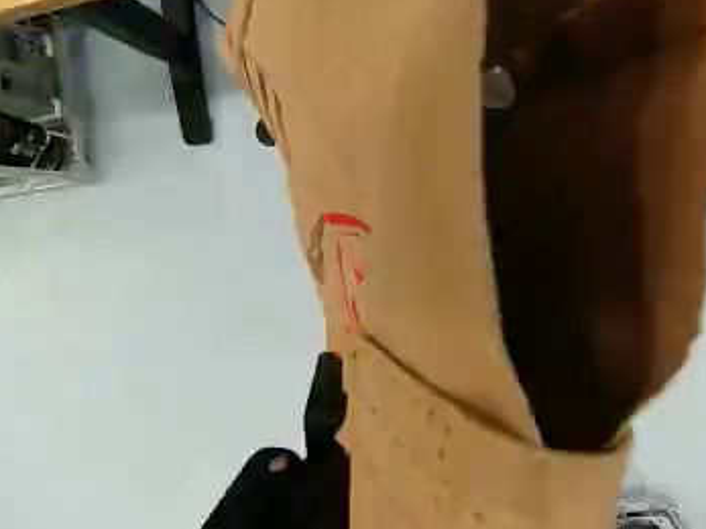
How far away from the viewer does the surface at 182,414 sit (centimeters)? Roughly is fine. The z-distance from the camera to the surface at 182,414 is 133 centimeters.
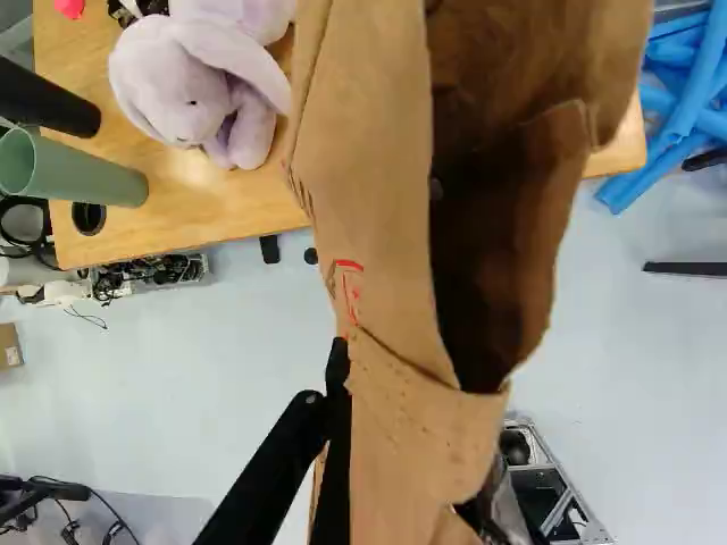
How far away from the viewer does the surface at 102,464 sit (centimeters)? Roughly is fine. The z-distance from the camera to the surface at 102,464 is 151 centimeters.
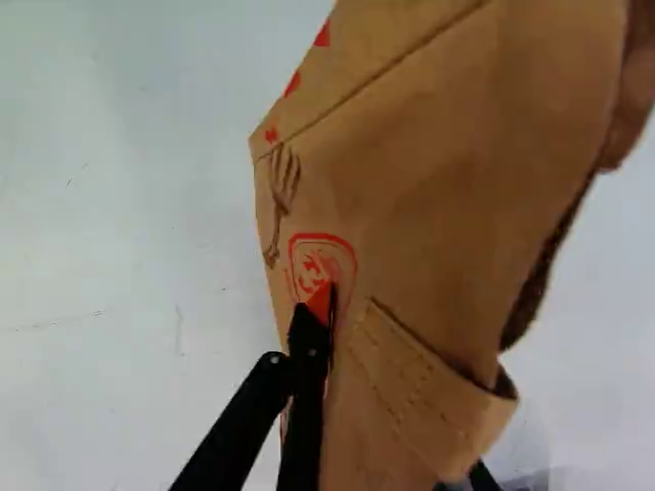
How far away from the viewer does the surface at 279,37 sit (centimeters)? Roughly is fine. The z-distance from the camera to the surface at 279,37 is 30 centimeters.
